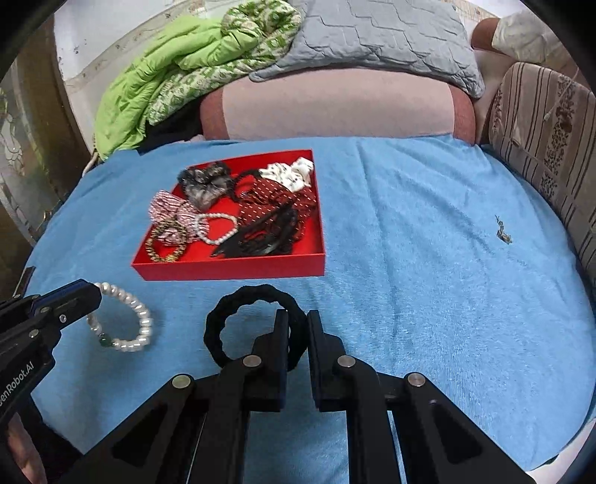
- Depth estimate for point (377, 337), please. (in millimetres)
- Approx. 188 millimetres
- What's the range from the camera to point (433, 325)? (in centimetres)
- Approx. 18.4 centimetres
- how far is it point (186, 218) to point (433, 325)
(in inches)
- Approx. 12.4 inches
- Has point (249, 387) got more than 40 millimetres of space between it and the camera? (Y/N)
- Y
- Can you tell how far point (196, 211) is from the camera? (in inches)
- Approx. 12.6 inches
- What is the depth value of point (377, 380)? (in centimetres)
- Approx. 6.6 centimetres
